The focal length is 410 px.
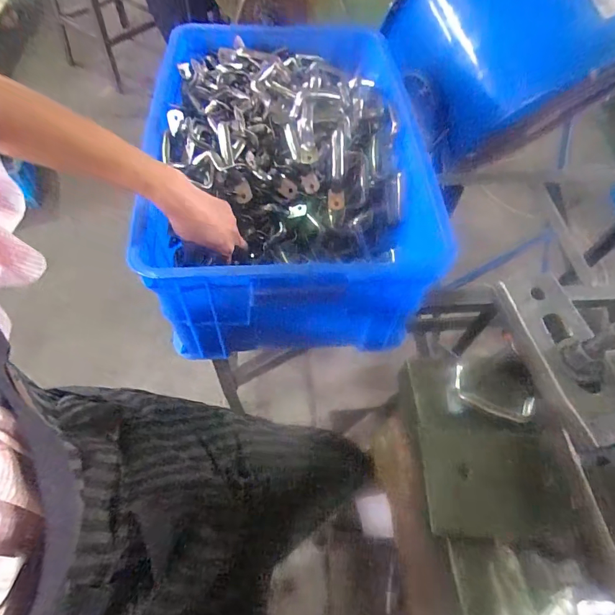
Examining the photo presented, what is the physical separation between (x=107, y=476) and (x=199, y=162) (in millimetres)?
381

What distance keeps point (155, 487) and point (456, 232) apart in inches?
66.25

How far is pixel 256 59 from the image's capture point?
64.6 cm

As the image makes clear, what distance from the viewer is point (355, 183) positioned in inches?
23.12

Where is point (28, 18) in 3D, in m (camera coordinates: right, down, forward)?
(-1.272, -1.317, 1.871)

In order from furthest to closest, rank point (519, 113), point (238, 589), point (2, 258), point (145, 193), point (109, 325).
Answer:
point (109, 325) → point (519, 113) → point (238, 589) → point (145, 193) → point (2, 258)

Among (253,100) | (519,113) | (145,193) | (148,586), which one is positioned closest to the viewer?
(148,586)

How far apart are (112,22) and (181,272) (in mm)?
2226

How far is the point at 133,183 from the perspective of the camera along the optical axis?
1.310 feet

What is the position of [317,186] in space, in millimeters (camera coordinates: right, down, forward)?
(14, -173, 588)

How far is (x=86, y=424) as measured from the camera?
39.3 cm

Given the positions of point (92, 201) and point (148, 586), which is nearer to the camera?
point (148, 586)

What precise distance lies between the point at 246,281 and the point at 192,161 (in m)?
0.21

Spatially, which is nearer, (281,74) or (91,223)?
(281,74)

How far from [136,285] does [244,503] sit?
0.91 meters

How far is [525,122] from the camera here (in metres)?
0.81

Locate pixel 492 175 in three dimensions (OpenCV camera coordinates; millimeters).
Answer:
(438, -313, 975)

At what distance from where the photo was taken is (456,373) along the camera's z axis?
0.38m

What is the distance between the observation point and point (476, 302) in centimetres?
66.3

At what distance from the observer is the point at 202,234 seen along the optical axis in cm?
44.5

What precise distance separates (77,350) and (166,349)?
25.6cm

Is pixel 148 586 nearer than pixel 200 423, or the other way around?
pixel 148 586

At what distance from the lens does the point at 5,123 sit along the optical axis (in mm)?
348
